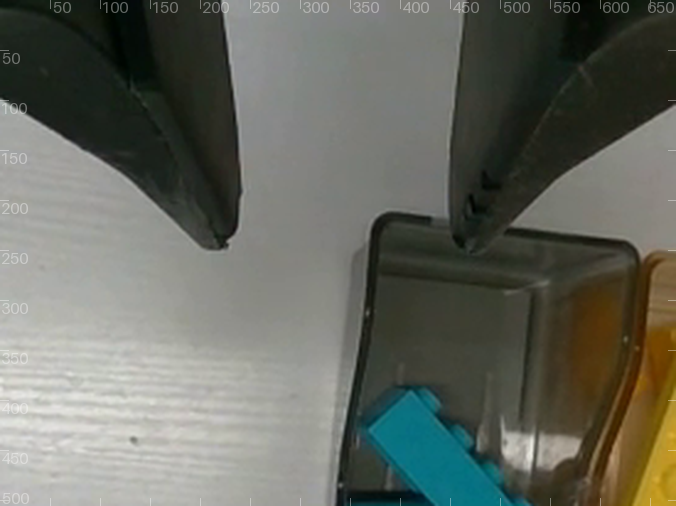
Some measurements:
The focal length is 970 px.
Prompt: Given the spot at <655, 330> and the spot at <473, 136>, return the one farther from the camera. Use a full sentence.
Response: Measured from the camera, the farther of the spot at <655, 330> and the spot at <473, 136> is the spot at <655, 330>.

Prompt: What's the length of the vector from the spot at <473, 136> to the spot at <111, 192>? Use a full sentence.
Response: The distance from the spot at <473, 136> to the spot at <111, 192> is 0.226 meters.

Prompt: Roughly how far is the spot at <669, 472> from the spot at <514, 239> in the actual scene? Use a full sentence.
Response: In the real scene, the spot at <669, 472> and the spot at <514, 239> are separated by 0.093 meters, point to point.

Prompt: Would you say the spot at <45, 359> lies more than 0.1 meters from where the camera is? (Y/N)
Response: Y

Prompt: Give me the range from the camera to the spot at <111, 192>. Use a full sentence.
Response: From the look of it, the spot at <111, 192> is 0.329 meters from the camera.

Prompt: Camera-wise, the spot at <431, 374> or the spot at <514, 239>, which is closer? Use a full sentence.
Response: Between the spot at <514, 239> and the spot at <431, 374>, the nearer to the camera turns out to be the spot at <514, 239>.

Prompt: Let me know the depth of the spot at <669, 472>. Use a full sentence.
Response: The spot at <669, 472> has a depth from the camera of 0.299 meters.

